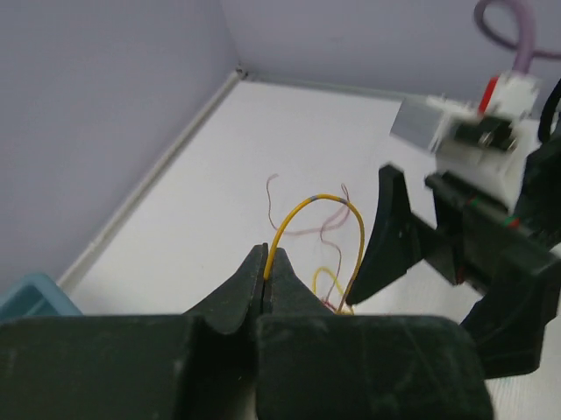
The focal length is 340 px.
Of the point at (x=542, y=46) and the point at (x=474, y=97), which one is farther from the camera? point at (x=474, y=97)
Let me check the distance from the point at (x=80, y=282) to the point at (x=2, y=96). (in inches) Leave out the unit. 11.9
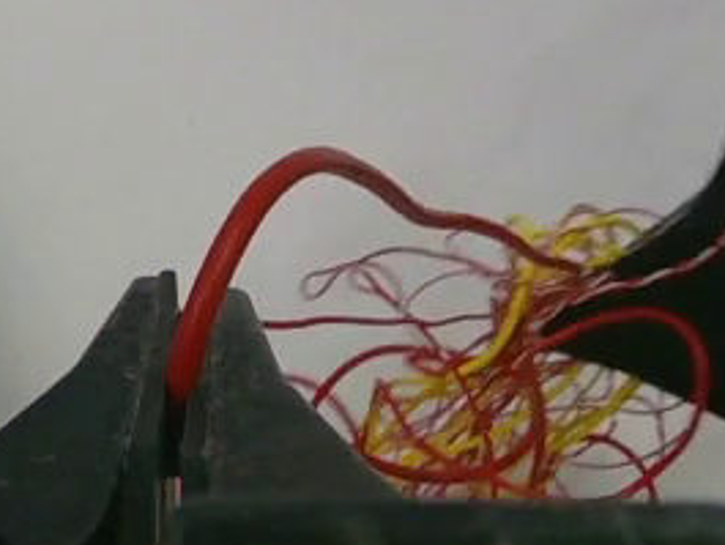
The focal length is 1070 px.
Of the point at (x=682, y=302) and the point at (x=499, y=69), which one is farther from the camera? point at (x=499, y=69)
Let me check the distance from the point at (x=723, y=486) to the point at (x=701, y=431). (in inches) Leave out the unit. 0.9
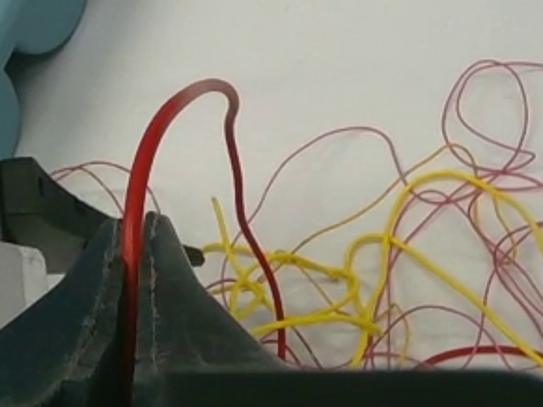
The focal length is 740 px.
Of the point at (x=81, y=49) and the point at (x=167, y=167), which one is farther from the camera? point at (x=81, y=49)
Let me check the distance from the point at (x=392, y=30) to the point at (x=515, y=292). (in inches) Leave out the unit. 6.7
